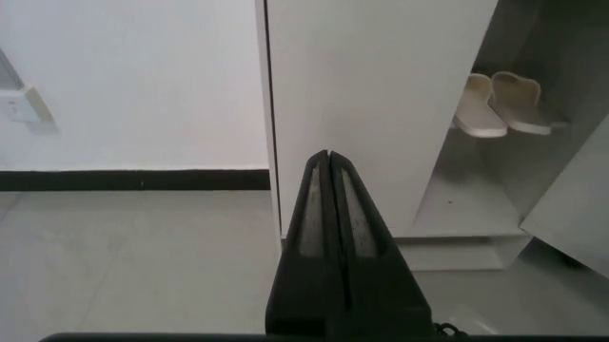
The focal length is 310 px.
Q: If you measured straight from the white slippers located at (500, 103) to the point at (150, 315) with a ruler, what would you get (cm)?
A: 74 centimeters
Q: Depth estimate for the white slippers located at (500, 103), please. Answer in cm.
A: 51 centimeters
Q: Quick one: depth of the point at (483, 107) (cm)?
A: 50 centimeters
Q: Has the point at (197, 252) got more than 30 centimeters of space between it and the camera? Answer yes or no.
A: yes
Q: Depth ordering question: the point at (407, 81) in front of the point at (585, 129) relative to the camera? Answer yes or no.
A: yes
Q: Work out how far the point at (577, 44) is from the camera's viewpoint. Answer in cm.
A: 49 centimeters
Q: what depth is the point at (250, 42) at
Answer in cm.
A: 60 centimeters
